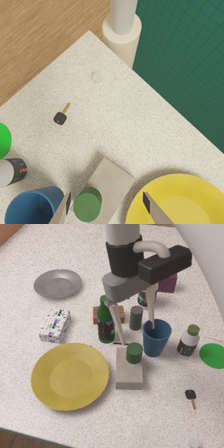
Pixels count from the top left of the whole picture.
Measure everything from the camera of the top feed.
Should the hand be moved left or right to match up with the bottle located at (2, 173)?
left
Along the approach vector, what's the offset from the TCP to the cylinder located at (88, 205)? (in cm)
10.8 cm
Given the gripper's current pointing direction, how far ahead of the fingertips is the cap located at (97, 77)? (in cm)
22.2 cm
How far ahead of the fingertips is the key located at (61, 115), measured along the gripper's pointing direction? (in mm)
222 mm
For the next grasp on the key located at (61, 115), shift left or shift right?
left
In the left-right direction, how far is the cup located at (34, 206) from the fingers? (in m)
left: 0.128 m
